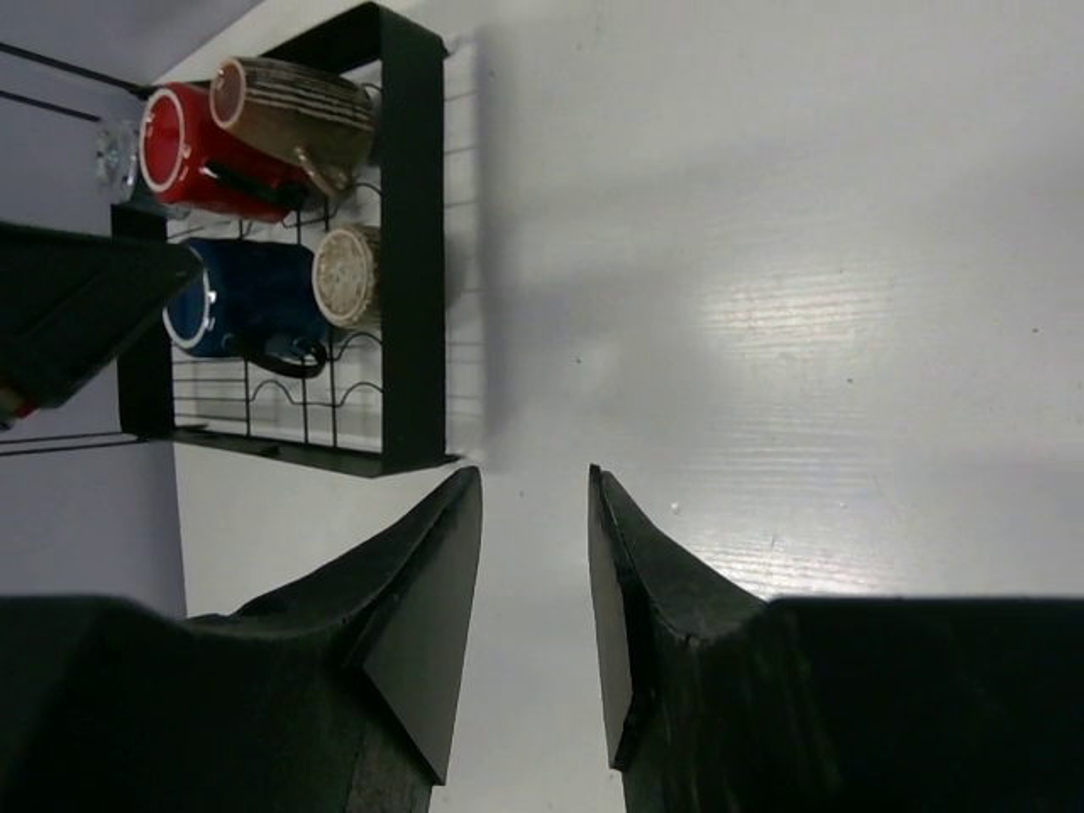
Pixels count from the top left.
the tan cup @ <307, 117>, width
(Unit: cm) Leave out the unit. 6.3
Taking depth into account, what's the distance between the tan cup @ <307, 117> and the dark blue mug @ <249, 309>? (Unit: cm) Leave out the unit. 13.0
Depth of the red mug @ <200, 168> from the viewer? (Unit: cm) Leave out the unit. 44.6
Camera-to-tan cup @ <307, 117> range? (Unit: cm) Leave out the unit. 41.8
